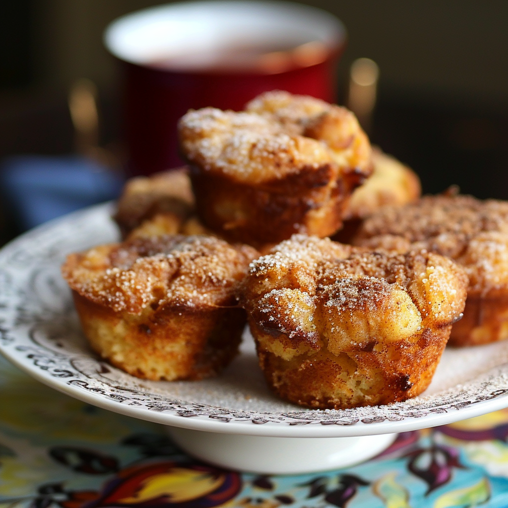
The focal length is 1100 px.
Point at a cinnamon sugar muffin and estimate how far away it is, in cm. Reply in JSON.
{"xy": [351, 320], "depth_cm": 35.1}
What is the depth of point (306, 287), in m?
0.362
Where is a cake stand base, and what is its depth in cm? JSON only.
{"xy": [278, 451], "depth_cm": 37.8}
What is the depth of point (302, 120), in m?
0.418
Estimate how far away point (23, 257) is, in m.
0.462
